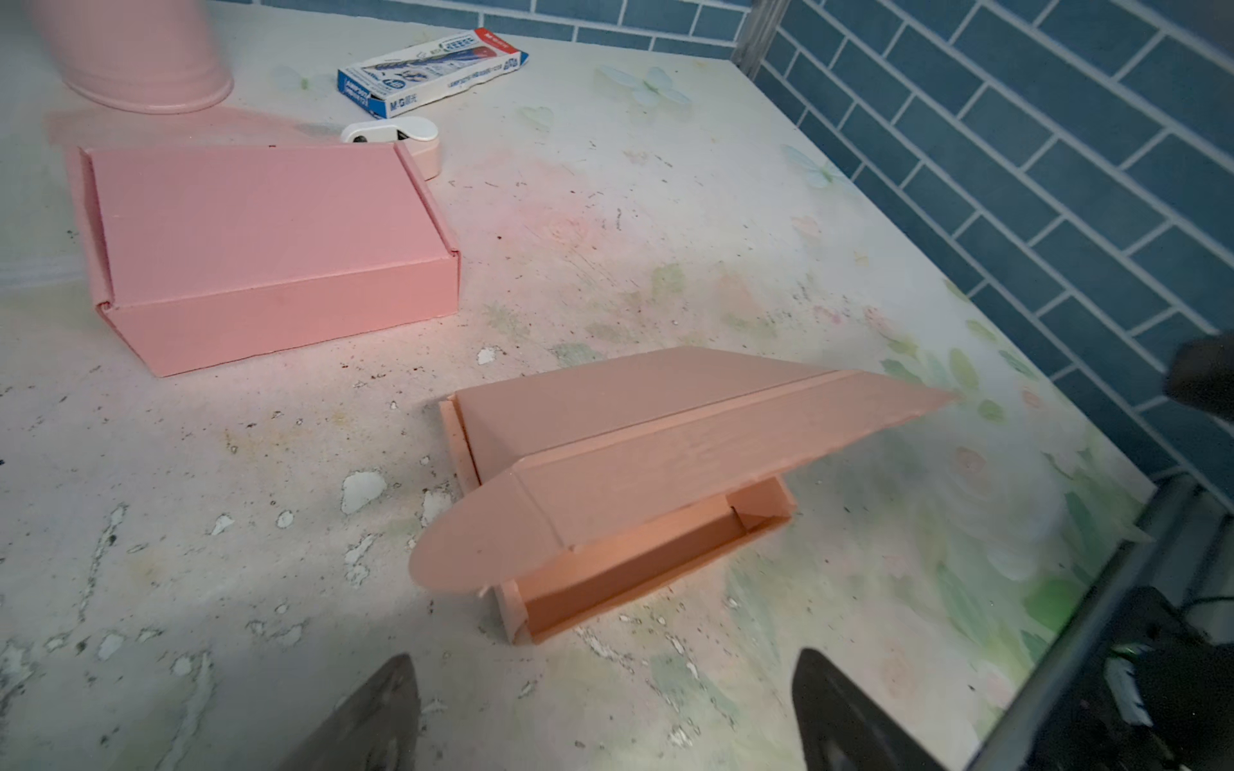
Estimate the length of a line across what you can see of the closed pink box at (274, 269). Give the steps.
Physical size: about 11.3 cm
Edge pixels: (250, 144), (290, 349)
Size in the image = sqrt((290 - 250)^2 + (349 - 144)^2) = 209 px
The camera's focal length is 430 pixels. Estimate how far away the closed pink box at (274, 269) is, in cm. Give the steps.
Distance = focal length * physical size / size in the image = 430 * 11.3 / 209 = 23.2 cm
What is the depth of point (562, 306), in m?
0.310
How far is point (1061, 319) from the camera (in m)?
0.486
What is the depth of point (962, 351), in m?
0.438
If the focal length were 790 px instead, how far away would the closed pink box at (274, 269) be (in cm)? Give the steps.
Distance = focal length * physical size / size in the image = 790 * 11.3 / 209 = 42.7 cm
